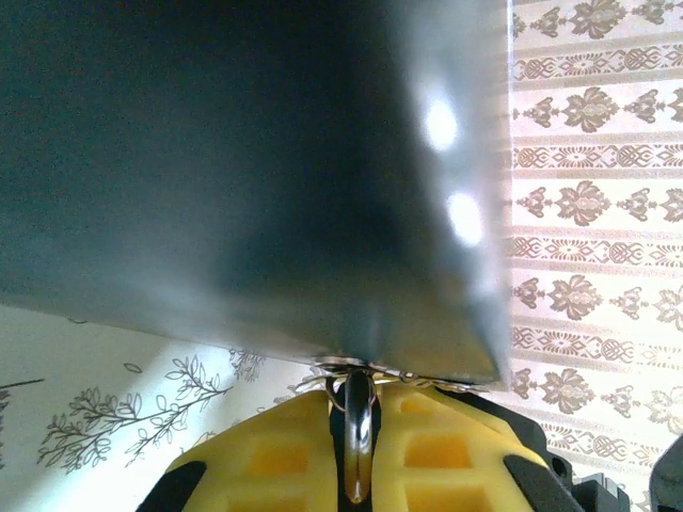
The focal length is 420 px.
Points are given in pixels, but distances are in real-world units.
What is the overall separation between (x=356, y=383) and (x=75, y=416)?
2.43 inches

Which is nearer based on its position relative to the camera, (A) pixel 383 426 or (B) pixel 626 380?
(A) pixel 383 426

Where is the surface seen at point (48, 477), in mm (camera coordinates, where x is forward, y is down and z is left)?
(85, 45, 61)

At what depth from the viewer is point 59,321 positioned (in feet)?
0.275

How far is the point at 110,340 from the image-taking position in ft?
0.312

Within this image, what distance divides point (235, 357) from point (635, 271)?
638mm

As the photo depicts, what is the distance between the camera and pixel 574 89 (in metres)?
0.628

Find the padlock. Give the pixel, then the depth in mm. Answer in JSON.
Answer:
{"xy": [359, 427], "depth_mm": 73}

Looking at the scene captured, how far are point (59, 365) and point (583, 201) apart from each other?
0.684m

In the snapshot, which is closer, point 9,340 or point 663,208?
point 9,340

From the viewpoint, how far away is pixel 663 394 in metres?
0.571

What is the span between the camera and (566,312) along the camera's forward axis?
621 millimetres

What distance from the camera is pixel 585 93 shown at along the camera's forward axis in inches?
24.49

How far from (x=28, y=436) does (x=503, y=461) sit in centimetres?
8.8

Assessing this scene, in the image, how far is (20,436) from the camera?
79 millimetres

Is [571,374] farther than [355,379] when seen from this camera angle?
Yes

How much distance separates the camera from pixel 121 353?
3.85 inches

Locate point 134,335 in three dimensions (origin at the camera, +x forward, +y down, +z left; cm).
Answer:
(10.1, 1.9, 5.1)
